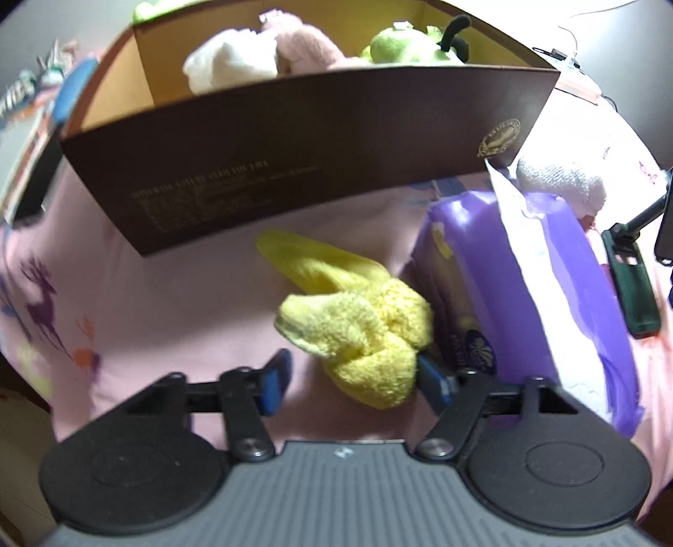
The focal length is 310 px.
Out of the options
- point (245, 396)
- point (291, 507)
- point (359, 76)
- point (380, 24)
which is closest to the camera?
point (291, 507)

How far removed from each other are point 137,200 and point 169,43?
8.13 inches

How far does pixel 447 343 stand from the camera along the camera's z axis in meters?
0.166

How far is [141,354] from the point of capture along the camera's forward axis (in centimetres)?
15.9

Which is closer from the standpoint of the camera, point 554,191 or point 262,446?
point 262,446

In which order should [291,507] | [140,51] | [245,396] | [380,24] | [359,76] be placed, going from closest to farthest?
[291,507]
[245,396]
[359,76]
[140,51]
[380,24]

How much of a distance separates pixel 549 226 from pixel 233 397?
15.8cm

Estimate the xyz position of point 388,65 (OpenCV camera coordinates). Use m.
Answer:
(0.019, -0.096, 0.116)

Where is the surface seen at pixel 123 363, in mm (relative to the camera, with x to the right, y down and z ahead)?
(-140, 52, 155)

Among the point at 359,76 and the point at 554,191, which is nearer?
the point at 359,76

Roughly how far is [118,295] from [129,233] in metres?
0.048

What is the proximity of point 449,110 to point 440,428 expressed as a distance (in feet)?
0.549

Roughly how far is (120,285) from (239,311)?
96 mm

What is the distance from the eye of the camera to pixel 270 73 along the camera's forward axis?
0.159 m

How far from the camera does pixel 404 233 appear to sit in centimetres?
20.9

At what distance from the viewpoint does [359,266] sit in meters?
0.152

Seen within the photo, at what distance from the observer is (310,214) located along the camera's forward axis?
20.9 centimetres

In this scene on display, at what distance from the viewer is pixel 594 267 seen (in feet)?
0.447

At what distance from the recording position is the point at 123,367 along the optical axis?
15.3cm

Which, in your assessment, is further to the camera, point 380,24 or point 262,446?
point 380,24

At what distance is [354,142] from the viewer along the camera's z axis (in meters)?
0.161

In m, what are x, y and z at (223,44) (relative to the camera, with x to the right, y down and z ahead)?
(-0.079, -0.150, 0.146)

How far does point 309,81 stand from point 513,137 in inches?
7.15
